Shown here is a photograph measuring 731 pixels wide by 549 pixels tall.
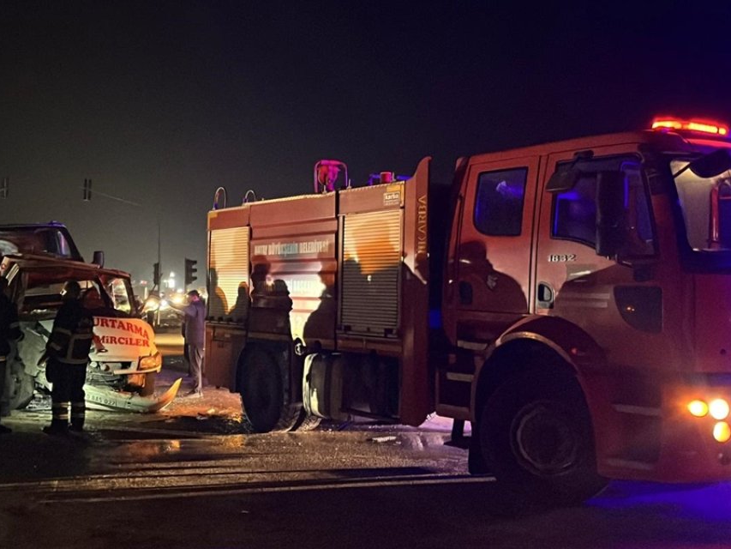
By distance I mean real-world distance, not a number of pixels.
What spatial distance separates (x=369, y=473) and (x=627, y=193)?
3263 mm

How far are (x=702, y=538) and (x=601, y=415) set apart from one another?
0.93 m

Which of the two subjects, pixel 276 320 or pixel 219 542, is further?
pixel 276 320

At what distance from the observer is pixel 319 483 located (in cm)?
733

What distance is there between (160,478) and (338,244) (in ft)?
9.22

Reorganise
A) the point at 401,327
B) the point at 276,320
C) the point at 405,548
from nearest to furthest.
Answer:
the point at 405,548, the point at 401,327, the point at 276,320

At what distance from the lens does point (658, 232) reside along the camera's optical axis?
596cm

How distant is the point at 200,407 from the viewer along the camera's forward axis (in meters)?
12.3

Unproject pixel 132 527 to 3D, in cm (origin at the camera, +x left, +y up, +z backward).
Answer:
(151, -165, -585)

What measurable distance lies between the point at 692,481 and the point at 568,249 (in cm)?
172

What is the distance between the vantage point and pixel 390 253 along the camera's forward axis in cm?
811

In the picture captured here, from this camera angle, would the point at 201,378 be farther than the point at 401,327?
Yes

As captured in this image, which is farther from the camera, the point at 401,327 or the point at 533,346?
the point at 401,327

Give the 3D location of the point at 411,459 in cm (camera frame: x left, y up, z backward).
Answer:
(-43, -172, -858)

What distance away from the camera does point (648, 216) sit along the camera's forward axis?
19.9ft

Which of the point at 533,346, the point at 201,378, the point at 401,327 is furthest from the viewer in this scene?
the point at 201,378

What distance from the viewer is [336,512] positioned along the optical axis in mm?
6344

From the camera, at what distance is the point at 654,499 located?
6936 mm

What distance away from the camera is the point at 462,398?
7365 millimetres

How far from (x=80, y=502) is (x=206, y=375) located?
4601 mm

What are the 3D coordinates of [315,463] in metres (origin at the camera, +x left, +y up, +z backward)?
(0.45, -1.70, -8.22)

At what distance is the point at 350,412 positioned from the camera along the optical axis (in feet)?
28.3

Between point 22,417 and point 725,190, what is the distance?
8.37 meters
